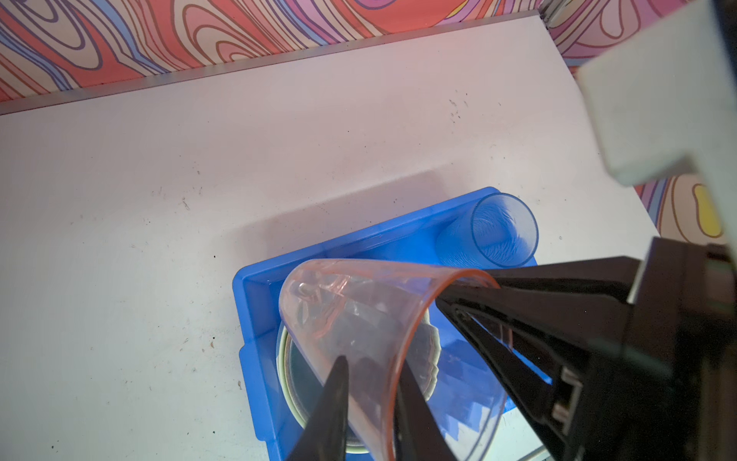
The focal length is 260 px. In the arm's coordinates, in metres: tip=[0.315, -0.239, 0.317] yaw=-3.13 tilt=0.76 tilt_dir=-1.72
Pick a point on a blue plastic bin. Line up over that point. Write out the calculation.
Blue plastic bin: pixel (257, 290)
Where the gripper would land: (368, 375)
Offset right in the picture ≈ -0.104 m
Offset up in the picture ≈ 0.043 m
Picture right, in the arm's axes = (cos(yaw), sin(yaw)) = (cos(-3.13), sin(-3.13)) = (-1.000, -0.012)
Picture up, in the arm's axes = (-sin(yaw), cos(yaw)) = (0.012, -1.000)
Move = offset right × picture right + offset up × picture up = -0.104 × (-1.000, -0.012) + 0.043 × (0.012, -1.000) = (0.105, -0.042) m
Goal = tip + move = (0.315, -0.239) + (0.105, -0.042) = (0.420, -0.281) m
Distance to move = √(0.105² + (-0.042)²) = 0.113 m
Lined up before the move (within 0.02 m)? 0.113 ≥ 0.02, so no
